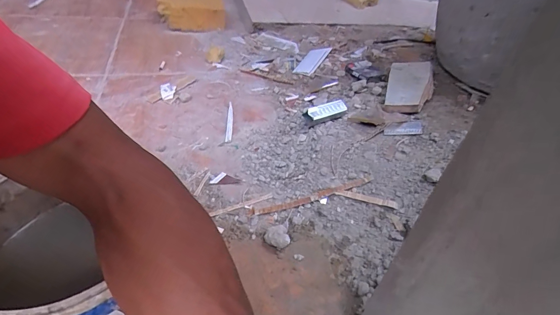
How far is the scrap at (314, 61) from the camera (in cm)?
93.1
